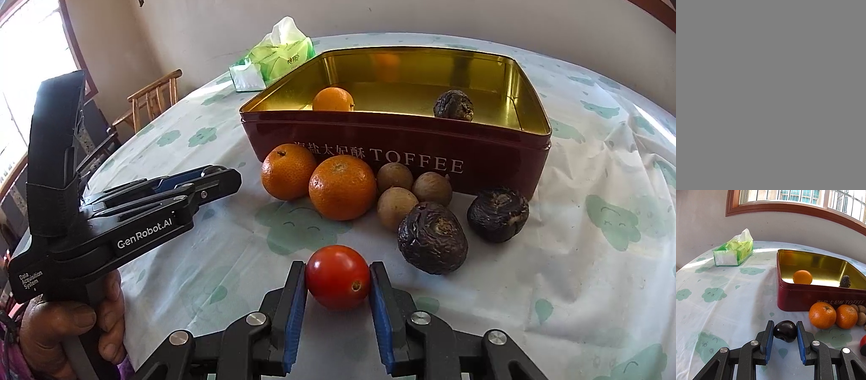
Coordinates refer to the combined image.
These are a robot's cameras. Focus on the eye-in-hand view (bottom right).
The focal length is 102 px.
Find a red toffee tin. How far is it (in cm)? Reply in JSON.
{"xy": [817, 299], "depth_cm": 15.0}
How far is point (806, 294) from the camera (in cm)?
14.2
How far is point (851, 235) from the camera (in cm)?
52.8
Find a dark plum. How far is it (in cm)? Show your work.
Position in the image: (785, 331)
Edges: (782, 340), (790, 320)
Size in pixels = sqrt((790 - 782)^2 + (340 - 320)^2) = 22 px
True size ≈ 2.4 cm
Depth = focal length * true size / size in pixels = 102 * 2.4 / 22 = 11.1 cm
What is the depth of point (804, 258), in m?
0.286
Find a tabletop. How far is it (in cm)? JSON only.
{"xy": [718, 317], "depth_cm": 13.3}
